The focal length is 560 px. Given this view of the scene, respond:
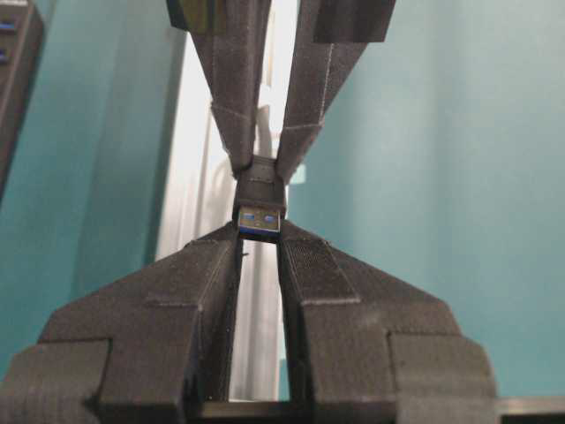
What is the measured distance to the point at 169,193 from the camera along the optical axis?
0.922ft

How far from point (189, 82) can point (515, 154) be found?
18.9cm

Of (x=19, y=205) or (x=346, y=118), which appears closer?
(x=19, y=205)

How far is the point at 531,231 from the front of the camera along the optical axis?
0.30 meters

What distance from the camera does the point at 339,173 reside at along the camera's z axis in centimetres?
30.9

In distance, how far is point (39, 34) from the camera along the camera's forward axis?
1.077 ft

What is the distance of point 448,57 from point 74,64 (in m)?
0.23

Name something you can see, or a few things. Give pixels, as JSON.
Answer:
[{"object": "plug", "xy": [262, 187]}]

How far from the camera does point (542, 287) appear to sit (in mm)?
290

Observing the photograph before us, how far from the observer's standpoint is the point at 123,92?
12.66 inches

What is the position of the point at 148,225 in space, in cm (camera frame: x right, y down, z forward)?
(-6.3, 0.9, 29.0)

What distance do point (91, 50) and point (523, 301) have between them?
0.911 ft

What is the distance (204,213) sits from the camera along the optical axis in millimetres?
280

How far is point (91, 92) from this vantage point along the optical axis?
1.052 ft

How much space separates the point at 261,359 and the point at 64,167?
148 millimetres

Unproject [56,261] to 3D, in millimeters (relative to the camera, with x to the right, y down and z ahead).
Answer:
(-107, 26, 279)

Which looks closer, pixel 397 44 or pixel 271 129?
pixel 271 129
